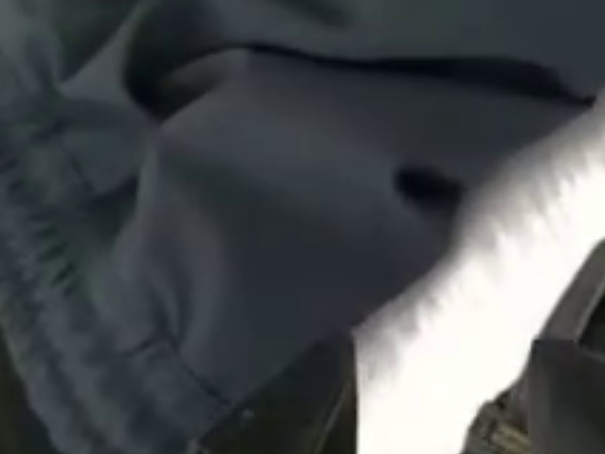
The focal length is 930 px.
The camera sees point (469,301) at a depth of 27.3 cm.
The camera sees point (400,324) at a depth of 28.6 cm.
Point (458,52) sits 23.8 cm from the camera.
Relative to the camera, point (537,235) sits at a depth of 26.2 cm.
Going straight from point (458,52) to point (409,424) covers 11.2 cm.
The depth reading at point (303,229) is 25.3 cm.
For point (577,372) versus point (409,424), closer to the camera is point (577,372).
